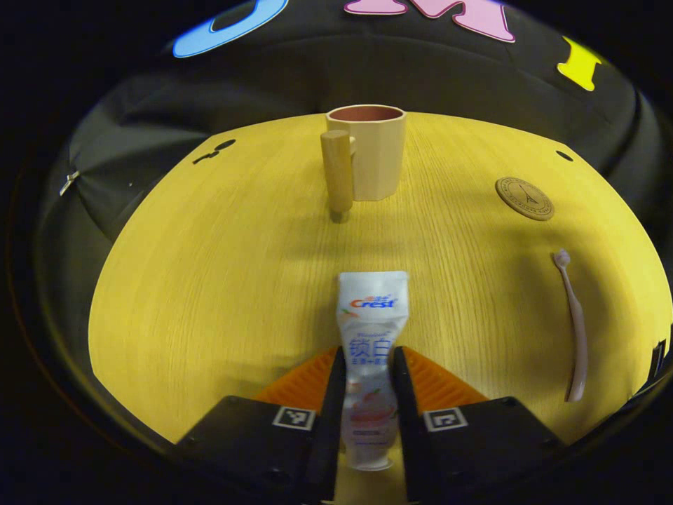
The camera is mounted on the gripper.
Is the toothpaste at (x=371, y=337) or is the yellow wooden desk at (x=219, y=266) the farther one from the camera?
yellow wooden desk
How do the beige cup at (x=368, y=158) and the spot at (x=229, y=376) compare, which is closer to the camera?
spot at (x=229, y=376)
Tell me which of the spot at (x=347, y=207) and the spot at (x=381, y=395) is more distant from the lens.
spot at (x=347, y=207)
